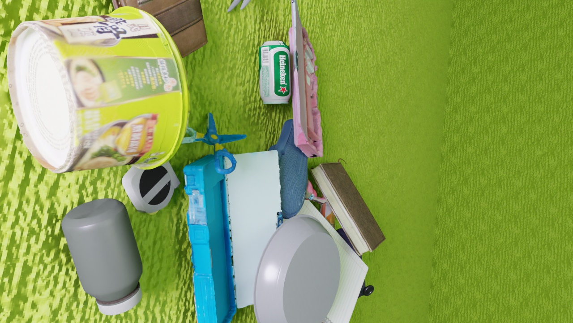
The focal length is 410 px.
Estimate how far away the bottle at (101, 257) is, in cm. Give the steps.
Edge pixels: (88, 202), (124, 312)
Physical size ≈ 11.7 cm
Apparent size = √((124 − 88)² + (312 − 202)²) = 116 px
Depth = focal length × physical size ÷ apparent size = 410 × 11.7 ÷ 116 = 41.4 cm
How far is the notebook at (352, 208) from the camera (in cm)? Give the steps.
Edge pixels: (322, 163), (374, 250)
Physical size ≈ 22.7 cm
Apparent size = √((374 − 322)² + (250 − 163)²) = 101 px
Depth = focal length × physical size ÷ apparent size = 410 × 22.7 ÷ 101 = 92.1 cm
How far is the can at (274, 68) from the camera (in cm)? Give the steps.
Edge pixels: (273, 40), (275, 103)
Physical size ≈ 10.6 cm
Apparent size = √((275 − 273)² + (103 − 40)²) = 63 px
Depth = focal length × physical size ÷ apparent size = 410 × 10.6 ÷ 63 = 69.0 cm
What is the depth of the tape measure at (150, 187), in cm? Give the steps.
Edge pixels: (128, 197), (175, 173)
Physical size ≈ 6.3 cm
Apparent size = √((175 − 128)² + (197 − 173)²) = 53 px
Depth = focal length × physical size ÷ apparent size = 410 × 6.3 ÷ 53 = 48.7 cm
